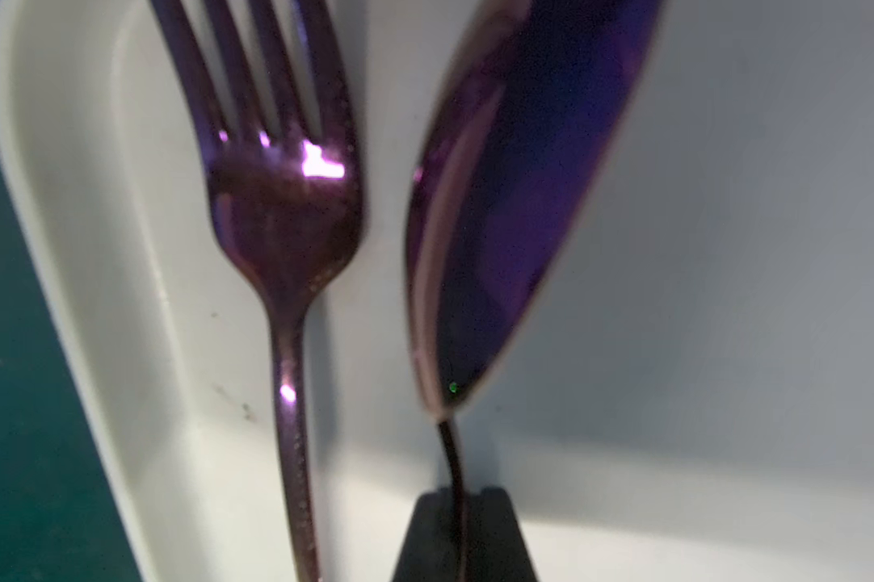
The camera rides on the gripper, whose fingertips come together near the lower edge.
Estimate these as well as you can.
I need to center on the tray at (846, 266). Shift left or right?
Right.
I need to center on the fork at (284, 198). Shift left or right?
Left.
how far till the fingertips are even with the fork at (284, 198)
0.3 inches.
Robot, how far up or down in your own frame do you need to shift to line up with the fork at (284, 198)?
2.3 inches up.
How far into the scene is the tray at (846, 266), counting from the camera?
2.9 inches.
